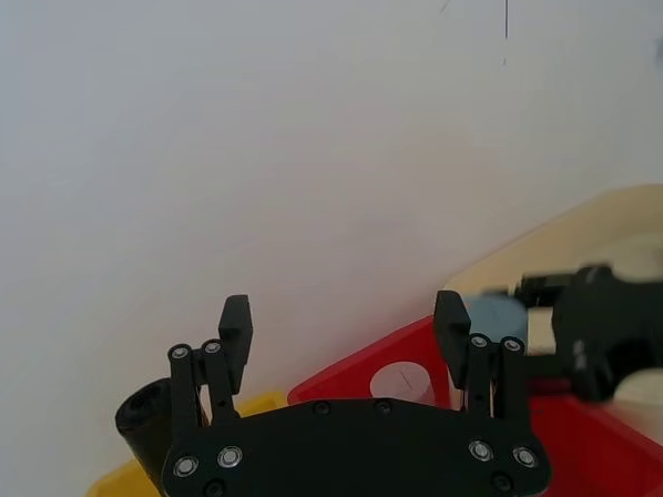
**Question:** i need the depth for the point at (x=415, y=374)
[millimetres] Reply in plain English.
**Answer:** Measured from the camera, the point at (x=415, y=374) is 358 millimetres away.

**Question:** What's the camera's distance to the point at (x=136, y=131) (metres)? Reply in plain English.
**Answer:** The camera sees the point at (x=136, y=131) at a depth of 0.309 metres.

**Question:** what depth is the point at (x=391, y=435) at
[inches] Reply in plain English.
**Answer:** The camera sees the point at (x=391, y=435) at a depth of 4.3 inches.

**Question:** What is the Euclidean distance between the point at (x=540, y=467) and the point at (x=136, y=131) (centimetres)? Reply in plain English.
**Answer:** The point at (x=540, y=467) and the point at (x=136, y=131) are 31.1 centimetres apart.

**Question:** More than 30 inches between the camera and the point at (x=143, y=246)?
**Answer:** no

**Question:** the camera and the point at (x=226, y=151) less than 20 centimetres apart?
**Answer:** no

